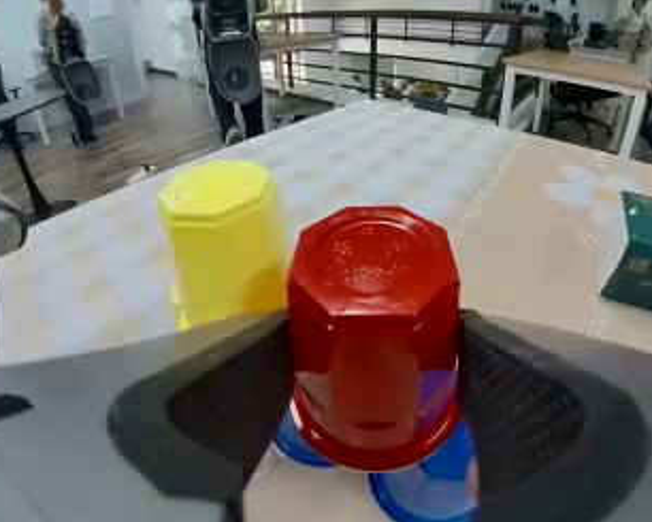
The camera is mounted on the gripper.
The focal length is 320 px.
<question>From the camera's point of view, is the yellow cup at [222, 235] or the upside-down red cup at [376, 337] farther away? Answer in a sentence.</question>
<answer>It would be the yellow cup.</answer>
<question>From where the camera is, is the surface at [295, 116] the more distant one compared to the surface at [414, 301]? (yes/no)</question>
<answer>Yes</answer>
<question>Tell me the distance from the camera to the surface at [103, 45]. (Unit: millimeters) Tell me briefly.</question>
<answer>Approximately 3094 mm.</answer>
<question>What is the Euclidean distance between the yellow cup at [222, 235] and the upside-down red cup at [376, 337] in millimeters? Tell me briefly.</question>
<answer>Best guess: 68 mm.</answer>
<question>What's the camera's distance to the surface at [88, 278] in millimeters? Answer in a sentence.</question>
<answer>The depth is 313 mm.</answer>
<question>Please tell me the depth of the surface at [182, 226] as seen from the camera. (Unit: millimeters) Answer in a sentence.</question>
<answer>Its depth is about 118 mm.</answer>
